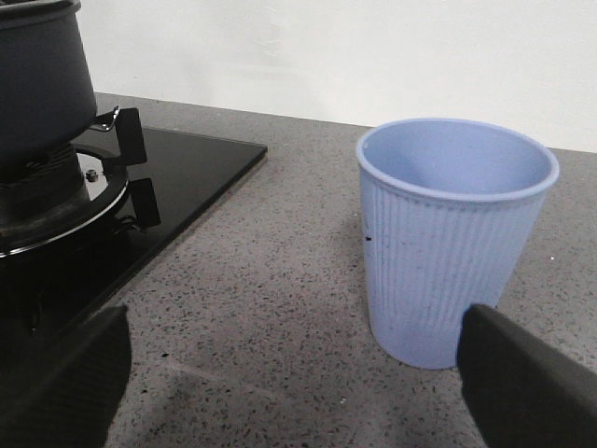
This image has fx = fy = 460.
Measured from the camera, the farther of the surface at column 121, row 83 and the surface at column 34, row 259 is the surface at column 121, row 83.
As the crow flies, the surface at column 493, row 176 to the surface at column 381, row 321 is 9.1 cm.
Of the surface at column 308, row 197 and the surface at column 88, row 21, the one sitting further away is the surface at column 88, row 21.
Along the camera's viewing axis, the surface at column 381, row 321 is 23.5 cm out.
